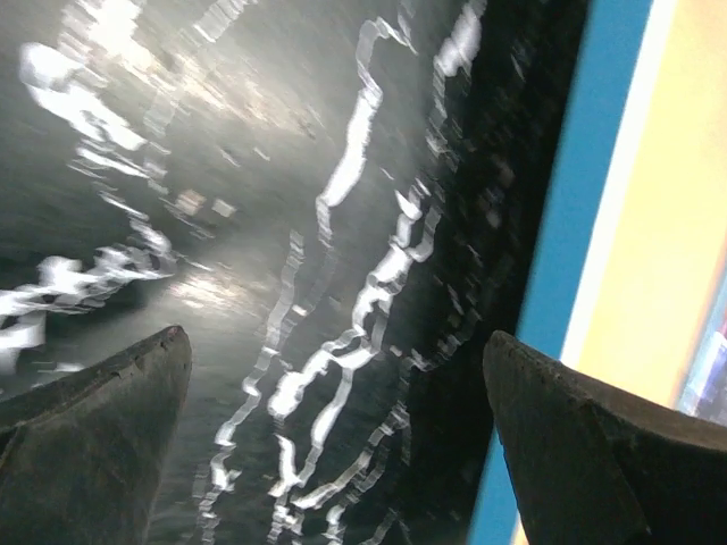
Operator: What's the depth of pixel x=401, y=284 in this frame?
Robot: ~0.226m
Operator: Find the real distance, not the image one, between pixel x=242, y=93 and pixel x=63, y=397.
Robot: ~0.110m
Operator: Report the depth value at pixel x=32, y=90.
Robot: ~0.126m
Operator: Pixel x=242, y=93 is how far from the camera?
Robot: ~0.158m
